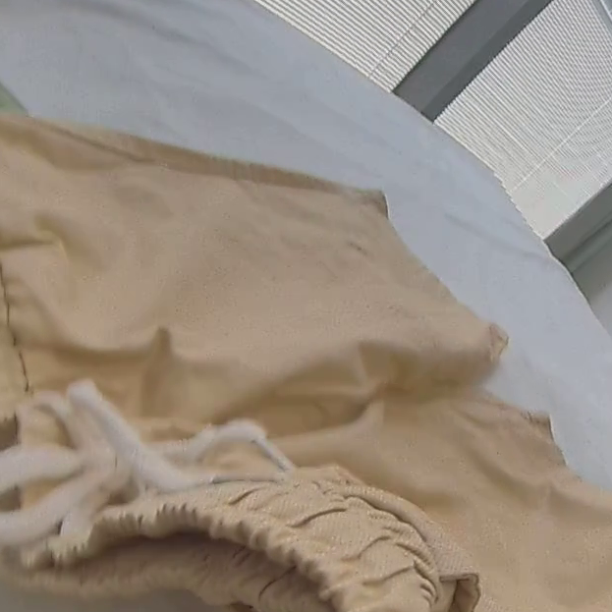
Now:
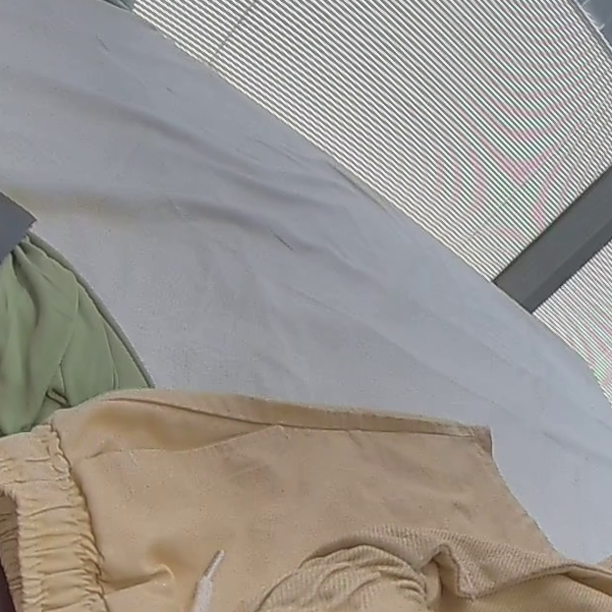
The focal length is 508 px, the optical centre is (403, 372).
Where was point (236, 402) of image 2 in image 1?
[118, 137]
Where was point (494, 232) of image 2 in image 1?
[387, 42]
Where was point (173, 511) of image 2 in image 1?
[60, 200]
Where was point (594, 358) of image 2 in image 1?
[498, 168]
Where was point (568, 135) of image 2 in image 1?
out of view
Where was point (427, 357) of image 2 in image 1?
[318, 138]
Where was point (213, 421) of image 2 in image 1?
[97, 151]
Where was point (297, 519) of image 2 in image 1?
[187, 232]
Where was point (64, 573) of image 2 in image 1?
out of view
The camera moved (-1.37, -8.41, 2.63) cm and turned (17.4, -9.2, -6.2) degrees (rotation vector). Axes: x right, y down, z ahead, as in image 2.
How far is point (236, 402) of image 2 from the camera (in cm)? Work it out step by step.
In image 1: (118, 137)
Lens distortion: too large to triangulate
Depth by eye ~ 29.2 cm
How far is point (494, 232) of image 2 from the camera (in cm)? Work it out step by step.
In image 1: (387, 42)
Lens distortion: too large to triangulate
Depth by eye ~ 148.3 cm
